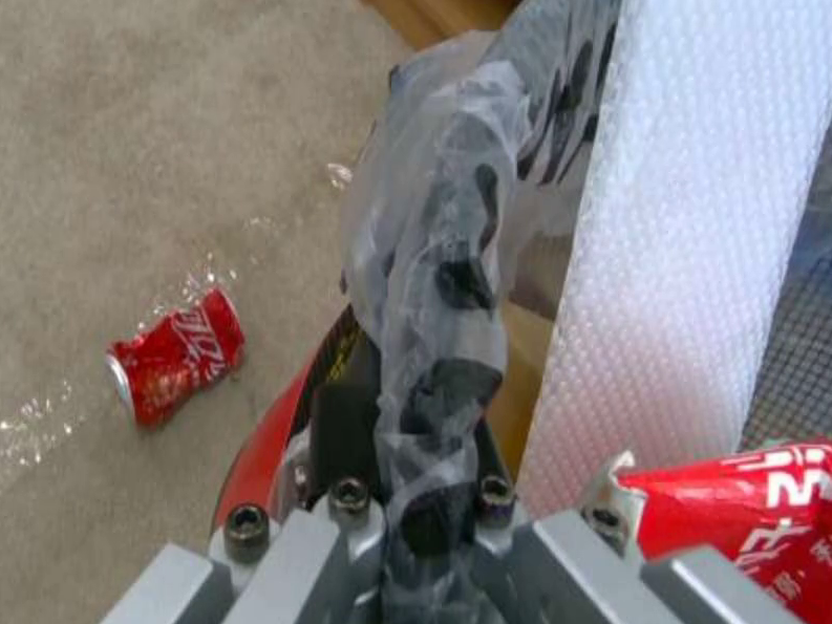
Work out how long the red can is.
4.7 inches
